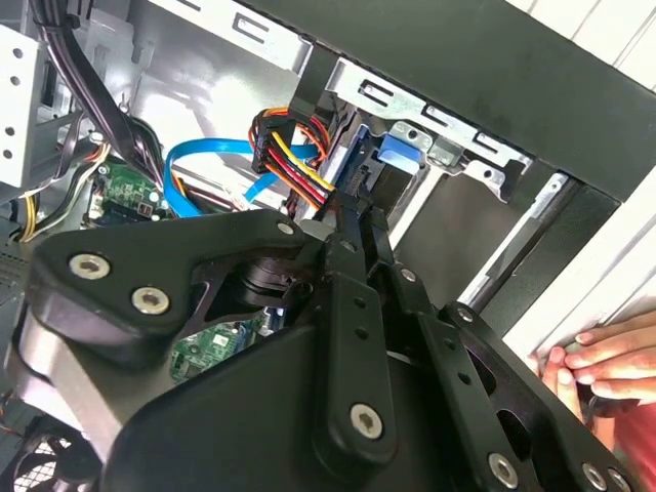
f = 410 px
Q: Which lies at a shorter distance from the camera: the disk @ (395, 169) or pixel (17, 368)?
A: Pixel (17, 368)
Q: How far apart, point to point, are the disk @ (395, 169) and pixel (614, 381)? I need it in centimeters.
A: Approx. 34.1 centimeters
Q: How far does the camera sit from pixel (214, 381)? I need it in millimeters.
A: Approx. 68 millimeters
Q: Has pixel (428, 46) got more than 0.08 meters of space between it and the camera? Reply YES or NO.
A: YES
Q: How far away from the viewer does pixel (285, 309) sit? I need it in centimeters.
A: Approx. 12.0 centimeters
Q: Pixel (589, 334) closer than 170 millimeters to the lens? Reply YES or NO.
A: NO
